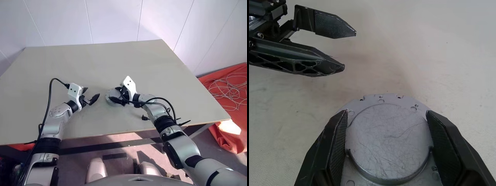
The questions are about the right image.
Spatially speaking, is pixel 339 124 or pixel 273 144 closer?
pixel 339 124

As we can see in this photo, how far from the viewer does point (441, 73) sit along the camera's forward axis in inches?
6.97

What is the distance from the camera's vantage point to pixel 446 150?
7.2 centimetres

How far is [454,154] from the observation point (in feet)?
0.215

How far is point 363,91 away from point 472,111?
4.29 inches

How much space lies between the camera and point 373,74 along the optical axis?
7.04 inches

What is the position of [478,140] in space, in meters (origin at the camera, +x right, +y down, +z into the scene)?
(0.090, 0.039, 0.125)

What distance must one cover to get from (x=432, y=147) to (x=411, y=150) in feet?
0.044

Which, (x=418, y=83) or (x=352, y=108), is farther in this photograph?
(x=418, y=83)

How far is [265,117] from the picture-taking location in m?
0.144

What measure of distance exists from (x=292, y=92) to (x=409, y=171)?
13.9 centimetres

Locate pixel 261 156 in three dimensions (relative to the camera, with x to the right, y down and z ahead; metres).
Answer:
(-0.088, 0.051, 0.120)

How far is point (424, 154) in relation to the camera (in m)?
0.083

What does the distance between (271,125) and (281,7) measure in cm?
11.1

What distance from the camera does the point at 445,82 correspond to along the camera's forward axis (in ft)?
0.553

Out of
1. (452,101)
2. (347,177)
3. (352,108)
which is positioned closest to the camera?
(347,177)

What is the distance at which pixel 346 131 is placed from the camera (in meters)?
0.094

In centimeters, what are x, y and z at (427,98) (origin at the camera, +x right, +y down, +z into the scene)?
(5.8, 0.5, 15.6)

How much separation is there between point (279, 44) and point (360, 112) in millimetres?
82

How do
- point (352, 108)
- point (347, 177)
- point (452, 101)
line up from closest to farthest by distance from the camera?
point (347, 177)
point (352, 108)
point (452, 101)

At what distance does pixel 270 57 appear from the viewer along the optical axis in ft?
0.381

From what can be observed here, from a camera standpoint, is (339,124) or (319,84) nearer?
(339,124)

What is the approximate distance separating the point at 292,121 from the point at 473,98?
0.178 meters
